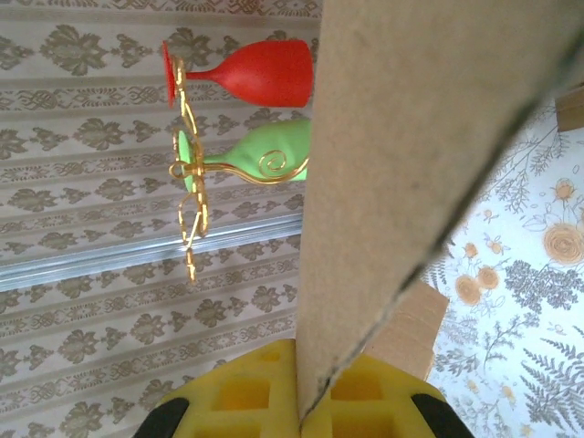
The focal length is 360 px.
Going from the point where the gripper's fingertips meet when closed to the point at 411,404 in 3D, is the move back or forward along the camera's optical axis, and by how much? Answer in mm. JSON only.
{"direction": "back", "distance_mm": 33}

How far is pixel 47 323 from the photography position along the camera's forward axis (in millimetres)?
734

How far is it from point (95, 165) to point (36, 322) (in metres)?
0.38

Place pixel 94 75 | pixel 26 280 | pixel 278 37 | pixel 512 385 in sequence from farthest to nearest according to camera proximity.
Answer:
pixel 26 280
pixel 278 37
pixel 94 75
pixel 512 385

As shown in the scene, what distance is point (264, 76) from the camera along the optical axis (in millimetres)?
423

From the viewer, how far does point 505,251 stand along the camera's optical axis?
1.354 feet

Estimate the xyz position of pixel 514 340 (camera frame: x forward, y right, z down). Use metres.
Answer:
(0.422, 0.263, 0.146)

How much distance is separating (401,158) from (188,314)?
83.4 centimetres

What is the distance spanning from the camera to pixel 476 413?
19.53 inches

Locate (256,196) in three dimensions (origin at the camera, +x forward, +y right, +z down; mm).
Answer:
(849, -90, -52)

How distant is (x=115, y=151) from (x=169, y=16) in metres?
0.25

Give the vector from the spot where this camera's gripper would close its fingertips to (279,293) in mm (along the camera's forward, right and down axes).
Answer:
(789, -38, 149)

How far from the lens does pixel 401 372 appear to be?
0.07 meters

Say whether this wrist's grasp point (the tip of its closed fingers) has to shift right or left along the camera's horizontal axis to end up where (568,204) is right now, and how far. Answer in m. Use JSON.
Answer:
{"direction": "right", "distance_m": 0.265}

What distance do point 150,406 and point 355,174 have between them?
800mm

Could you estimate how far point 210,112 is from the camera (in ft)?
1.95

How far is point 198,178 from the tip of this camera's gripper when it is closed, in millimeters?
332

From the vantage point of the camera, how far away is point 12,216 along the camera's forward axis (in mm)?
639

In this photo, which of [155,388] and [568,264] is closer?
[568,264]

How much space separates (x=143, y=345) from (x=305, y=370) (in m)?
0.80

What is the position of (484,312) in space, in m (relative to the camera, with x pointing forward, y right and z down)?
(0.457, 0.245, 0.121)

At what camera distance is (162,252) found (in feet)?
2.80

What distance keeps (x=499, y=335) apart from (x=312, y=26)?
0.49 meters

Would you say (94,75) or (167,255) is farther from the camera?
(167,255)

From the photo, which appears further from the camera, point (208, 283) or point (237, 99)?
point (208, 283)

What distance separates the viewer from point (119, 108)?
52.9 centimetres

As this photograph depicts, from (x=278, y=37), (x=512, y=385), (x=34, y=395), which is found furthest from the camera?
(x=34, y=395)
